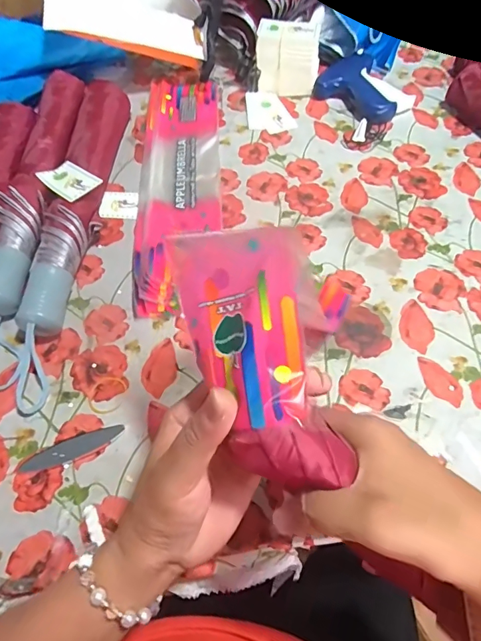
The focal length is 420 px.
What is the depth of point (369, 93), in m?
0.549
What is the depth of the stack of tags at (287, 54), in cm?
55.6
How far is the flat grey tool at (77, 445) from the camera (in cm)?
33.0
